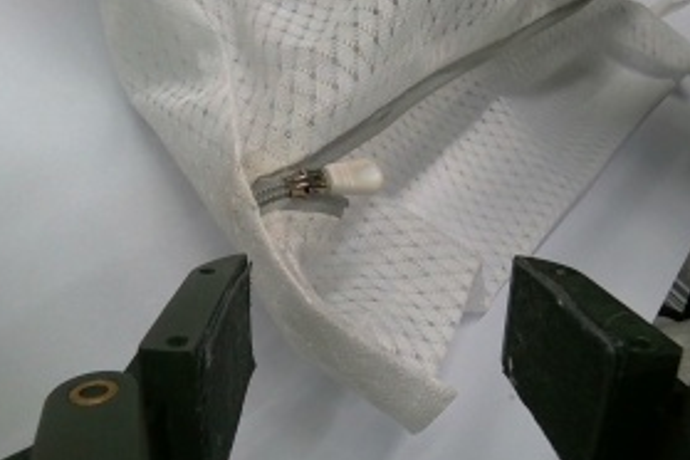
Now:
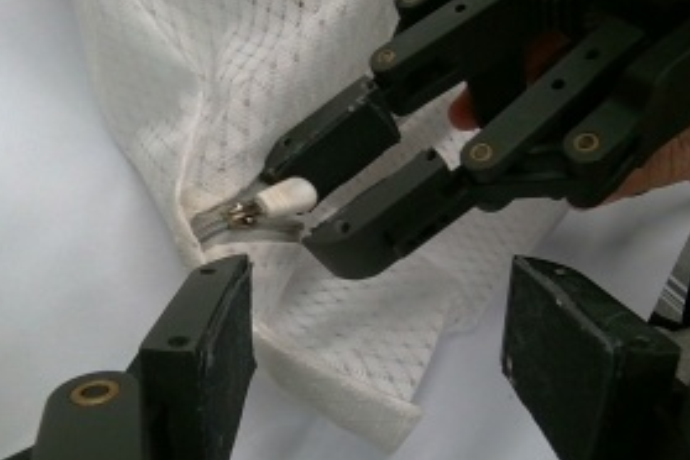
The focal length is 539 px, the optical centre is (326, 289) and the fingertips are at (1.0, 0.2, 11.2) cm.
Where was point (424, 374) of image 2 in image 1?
[445, 354]
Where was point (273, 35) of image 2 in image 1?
[308, 4]
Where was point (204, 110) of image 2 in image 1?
[234, 72]
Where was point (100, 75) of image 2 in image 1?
[115, 28]
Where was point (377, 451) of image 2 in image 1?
[404, 431]
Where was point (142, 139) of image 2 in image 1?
[154, 97]
